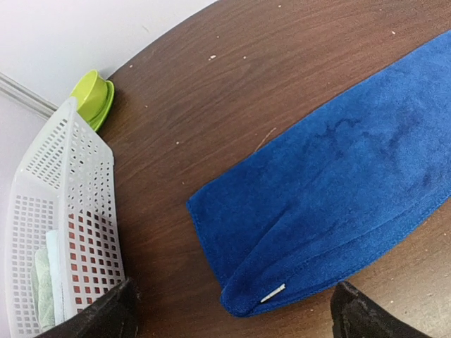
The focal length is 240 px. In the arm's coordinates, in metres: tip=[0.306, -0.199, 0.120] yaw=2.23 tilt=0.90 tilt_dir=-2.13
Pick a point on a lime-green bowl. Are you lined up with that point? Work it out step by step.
Lime-green bowl: pixel (89, 91)
Spot straight below the gripper: (283, 284)
Error right in the picture: about -0.297 m
Error up in the picture: about 0.283 m
Picture right, in the arm's axes = (cos(yaw), sin(yaw)) = (cos(2.23), sin(2.23)) = (-0.612, 0.790)
Picture up, in the arm's axes = (-sin(yaw), cos(yaw)) = (-0.790, -0.612)
Move = error right * picture right + error up * picture up = -0.297 * (-0.612, 0.790) + 0.283 * (-0.790, -0.612) = (-0.042, -0.408) m
Goal = tip + move = (0.306, -0.199) + (-0.042, -0.408) = (0.264, -0.607) m
Distance to move = sqrt((-0.042)^2 + (-0.408)^2) = 0.410 m
Lined up (within 0.02 m)? 0.410 >= 0.02, so no
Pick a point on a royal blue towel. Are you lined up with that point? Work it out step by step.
Royal blue towel: pixel (309, 210)
Spot straight below the gripper: (283, 284)
Error right in the picture: about 0.025 m
Error up in the picture: about 0.060 m
Picture right, in the arm's axes = (cos(yaw), sin(yaw)) = (cos(2.23), sin(2.23)) = (-0.612, 0.790)
Picture up, in the arm's axes = (-sin(yaw), cos(yaw)) = (-0.790, -0.612)
Move = error right * picture right + error up * picture up = 0.025 * (-0.612, 0.790) + 0.060 * (-0.790, -0.612) = (-0.063, -0.017) m
Goal = tip + move = (0.306, -0.199) + (-0.063, -0.017) = (0.243, -0.216) m
Distance to move = sqrt((-0.063)^2 + (-0.017)^2) = 0.065 m
Lined up (within 0.02 m)? 0.065 >= 0.02, so no
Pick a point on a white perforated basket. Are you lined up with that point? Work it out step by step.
White perforated basket: pixel (63, 186)
Spot straight below the gripper: (283, 284)
Error right in the picture: about -0.181 m
Error up in the picture: about 0.077 m
Picture right, in the arm's axes = (cos(yaw), sin(yaw)) = (cos(2.23), sin(2.23)) = (-0.612, 0.790)
Picture up, in the arm's axes = (-sin(yaw), cos(yaw)) = (-0.790, -0.612)
Move = error right * picture right + error up * picture up = -0.181 * (-0.612, 0.790) + 0.077 * (-0.790, -0.612) = (0.050, -0.190) m
Goal = tip + move = (0.306, -0.199) + (0.050, -0.190) = (0.356, -0.389) m
Distance to move = sqrt(0.050^2 + (-0.190)^2) = 0.196 m
Lined up (within 0.02 m)? 0.196 >= 0.02, so no
